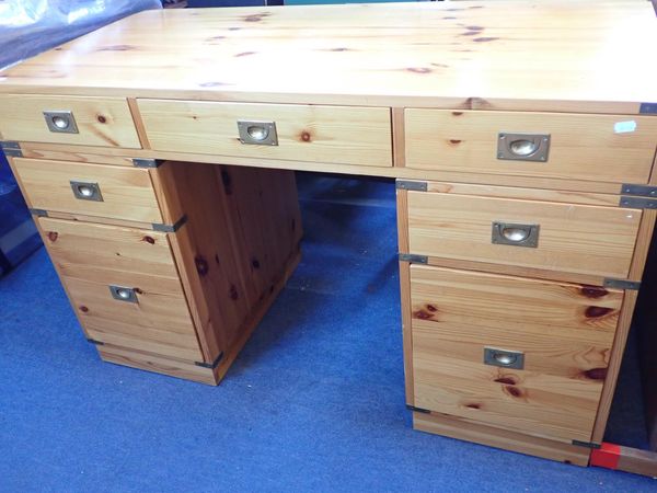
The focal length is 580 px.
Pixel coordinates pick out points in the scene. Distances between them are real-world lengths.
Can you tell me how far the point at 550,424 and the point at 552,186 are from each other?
51 centimetres

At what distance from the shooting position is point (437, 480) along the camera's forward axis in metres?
1.15

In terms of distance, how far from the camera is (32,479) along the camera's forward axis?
1232 millimetres

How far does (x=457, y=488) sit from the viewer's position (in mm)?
1133

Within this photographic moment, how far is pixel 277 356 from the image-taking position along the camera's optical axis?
1479mm

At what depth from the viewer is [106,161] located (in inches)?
44.8

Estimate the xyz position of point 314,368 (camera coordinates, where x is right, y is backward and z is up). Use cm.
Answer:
(-3, -143, -30)

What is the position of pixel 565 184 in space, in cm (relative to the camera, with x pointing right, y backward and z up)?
(34, -84, 9)

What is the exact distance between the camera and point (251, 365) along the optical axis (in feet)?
4.80

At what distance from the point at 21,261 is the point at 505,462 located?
5.36 ft

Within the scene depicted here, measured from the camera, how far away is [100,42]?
4.24ft

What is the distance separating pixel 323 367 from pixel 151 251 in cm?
50

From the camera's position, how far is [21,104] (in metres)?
1.12

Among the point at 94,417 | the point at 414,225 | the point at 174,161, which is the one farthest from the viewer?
the point at 94,417

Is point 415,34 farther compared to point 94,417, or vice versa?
point 94,417

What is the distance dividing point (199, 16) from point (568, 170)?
3.20 feet

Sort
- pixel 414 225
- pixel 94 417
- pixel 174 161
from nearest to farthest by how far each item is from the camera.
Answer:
pixel 414 225 < pixel 174 161 < pixel 94 417

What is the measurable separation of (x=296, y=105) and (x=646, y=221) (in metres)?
0.54

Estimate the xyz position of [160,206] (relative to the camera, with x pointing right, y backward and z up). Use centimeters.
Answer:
(-33, -115, 8)

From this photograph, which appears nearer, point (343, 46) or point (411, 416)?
point (343, 46)

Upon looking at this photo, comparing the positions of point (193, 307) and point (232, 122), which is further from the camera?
point (193, 307)

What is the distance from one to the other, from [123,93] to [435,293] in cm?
65

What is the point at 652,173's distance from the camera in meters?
0.78
